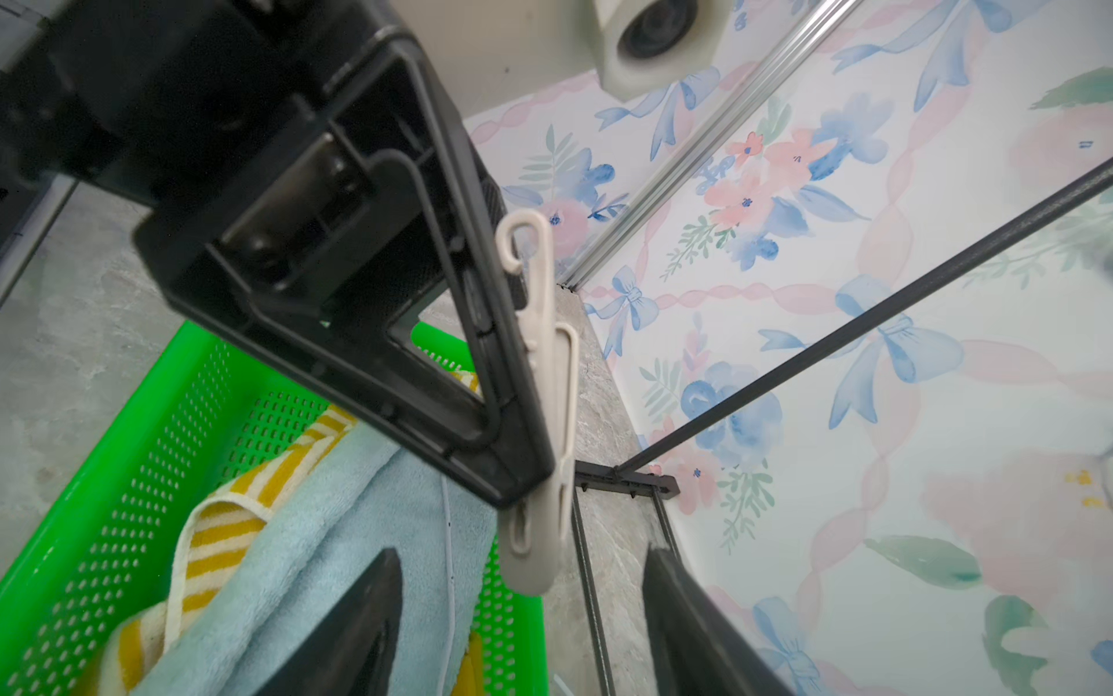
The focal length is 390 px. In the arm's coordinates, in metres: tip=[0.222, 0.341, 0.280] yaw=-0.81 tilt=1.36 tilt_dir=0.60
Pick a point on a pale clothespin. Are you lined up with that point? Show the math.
Pale clothespin: at (555, 416)
Going straight down, the gripper lands at: (535, 571)
Gap right in the picture ≈ -0.018 m (measured in the arm's xy plane; from this camera angle, the point appears right of the landing spot)
Gap up in the picture ≈ 0.017 m
Picture right, in the arm's axes = (cos(yaw), sin(yaw)) = (cos(-0.81), sin(-0.81)) = (0.689, -0.724)
Picture up, in the arm's axes = (-sin(yaw), cos(yaw)) = (0.724, 0.689)
Move = gap right × picture right + gap up × picture up = -0.018 × (0.689, -0.724) + 0.017 × (0.724, 0.689) = (0.000, 0.025) m
Target = tip + move = (0.222, 0.341) + (0.000, 0.025) = (0.222, 0.366) m
Distance to move = √(0.000² + 0.025²) = 0.025 m
Lined up (within 0.02 m)? 0.025 ≥ 0.02, so no
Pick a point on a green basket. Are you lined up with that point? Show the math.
Green basket: at (152, 433)
Going straight down, the gripper lands at: (535, 571)
Gap right in the picture ≈ -0.117 m
Gap up in the picture ≈ 0.085 m
Picture right, in the arm's axes = (cos(yaw), sin(yaw)) = (cos(-0.81), sin(-0.81)) = (0.689, -0.724)
Picture up, in the arm's axes = (-sin(yaw), cos(yaw)) = (0.724, 0.689)
Move = gap right × picture right + gap up × picture up = -0.117 × (0.689, -0.724) + 0.085 × (0.724, 0.689) = (-0.019, 0.143) m
Target = tip + move = (0.222, 0.341) + (-0.019, 0.143) = (0.203, 0.484) m
Distance to move = √((-0.019)² + 0.143²) = 0.144 m
Lined up (within 0.02 m)? 0.144 ≥ 0.02, so no
